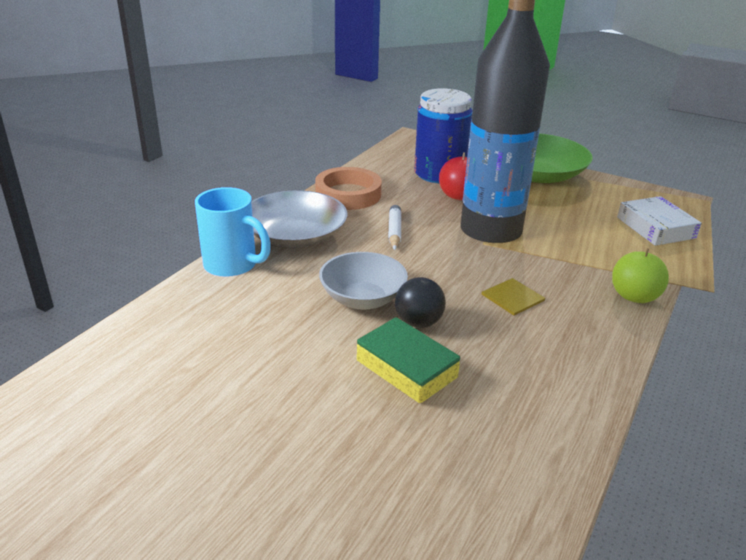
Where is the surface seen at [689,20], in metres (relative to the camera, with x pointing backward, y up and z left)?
(-4.445, 1.661, -2.030)

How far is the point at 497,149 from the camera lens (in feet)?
2.864

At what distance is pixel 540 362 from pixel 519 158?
0.282m

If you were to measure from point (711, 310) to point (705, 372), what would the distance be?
32.0 cm

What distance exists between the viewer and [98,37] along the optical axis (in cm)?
386.0

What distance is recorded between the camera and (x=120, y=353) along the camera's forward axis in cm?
73.1

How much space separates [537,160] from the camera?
1.175 metres

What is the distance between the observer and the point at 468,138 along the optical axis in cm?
107.9

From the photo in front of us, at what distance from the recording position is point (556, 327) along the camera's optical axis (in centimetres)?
78.8

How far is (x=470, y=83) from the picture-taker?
3.933 meters

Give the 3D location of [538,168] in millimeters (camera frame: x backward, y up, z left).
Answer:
(-1148, 184, -274)

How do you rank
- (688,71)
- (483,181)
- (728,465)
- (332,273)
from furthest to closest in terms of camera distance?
(688,71) → (728,465) → (483,181) → (332,273)

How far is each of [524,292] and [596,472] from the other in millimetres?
276

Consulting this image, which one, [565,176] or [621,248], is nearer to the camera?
[621,248]

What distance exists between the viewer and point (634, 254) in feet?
2.690

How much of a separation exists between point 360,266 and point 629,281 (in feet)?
1.040

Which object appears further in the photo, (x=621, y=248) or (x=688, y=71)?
(x=688, y=71)
